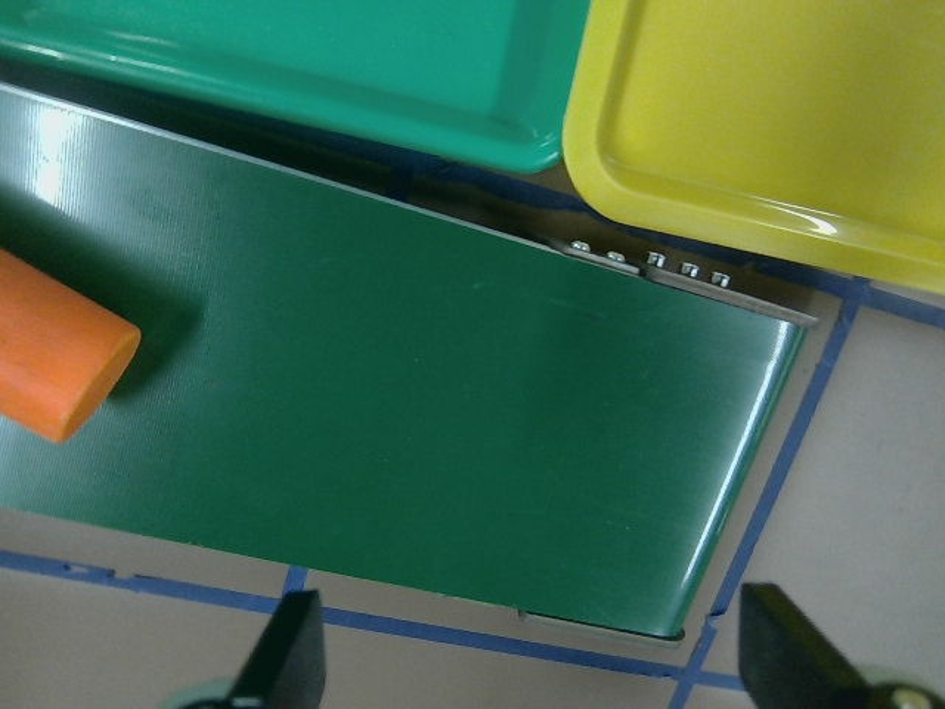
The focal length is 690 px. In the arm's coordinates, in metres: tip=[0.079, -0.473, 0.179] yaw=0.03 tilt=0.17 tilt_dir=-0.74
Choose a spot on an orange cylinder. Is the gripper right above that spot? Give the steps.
Orange cylinder: at (67, 347)
Where the gripper would land: (471, 439)
Gap right in the picture ≈ -0.132 m
Gap up in the picture ≈ 0.049 m
Picture right, in the arm's axes = (cos(yaw), sin(yaw)) = (cos(0.03), sin(0.03)) = (1.000, 0.030)
Picture up, in the arm's axes = (-sin(yaw), cos(yaw)) = (-0.030, 1.000)
Move = gap right × picture right + gap up × picture up = -0.132 × (1.000, 0.030) + 0.049 × (-0.030, 1.000) = (-0.133, 0.045) m
New position = tip + move = (0.079, -0.473) + (-0.133, 0.045) = (-0.054, -0.428) m
Length of the move = √((-0.133)² + 0.045²) = 0.140 m
Lined up (within 0.02 m)? 0.140 ≥ 0.02, so no
